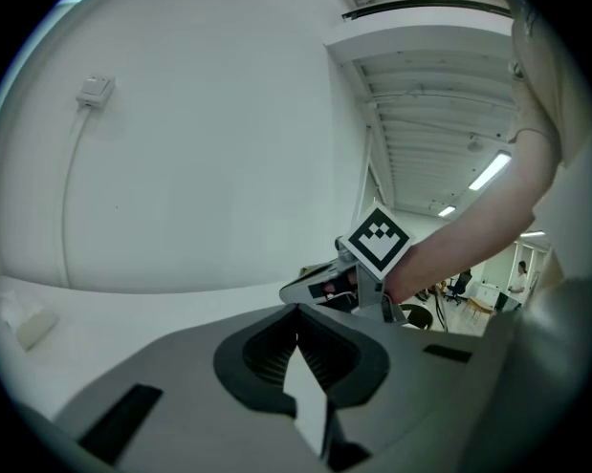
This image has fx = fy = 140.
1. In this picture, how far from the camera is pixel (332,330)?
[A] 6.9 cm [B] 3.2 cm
A
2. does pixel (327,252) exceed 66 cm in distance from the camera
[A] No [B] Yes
B
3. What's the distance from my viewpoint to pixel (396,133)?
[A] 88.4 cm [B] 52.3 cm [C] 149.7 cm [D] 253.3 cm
C
